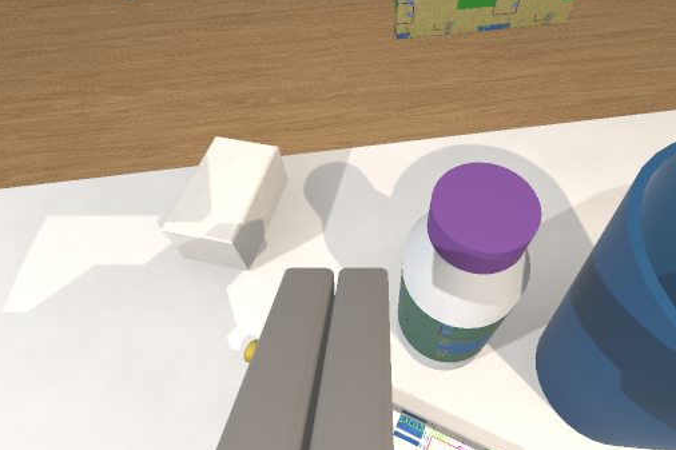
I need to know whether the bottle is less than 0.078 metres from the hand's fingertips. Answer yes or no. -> yes
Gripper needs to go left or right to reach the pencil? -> right
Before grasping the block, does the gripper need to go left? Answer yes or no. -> yes
